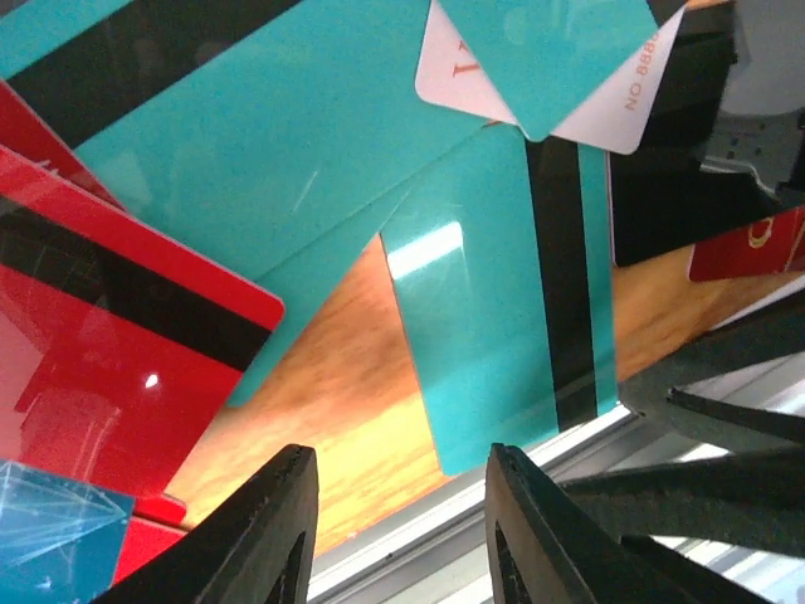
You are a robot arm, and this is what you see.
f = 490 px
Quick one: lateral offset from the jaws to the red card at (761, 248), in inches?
3.8 inches right
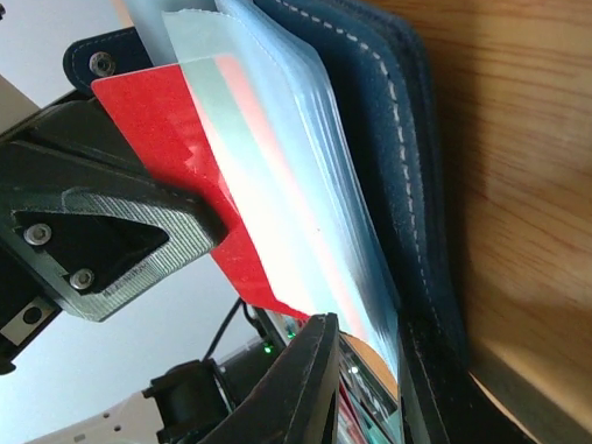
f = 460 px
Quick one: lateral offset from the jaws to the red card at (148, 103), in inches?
2.1 inches left
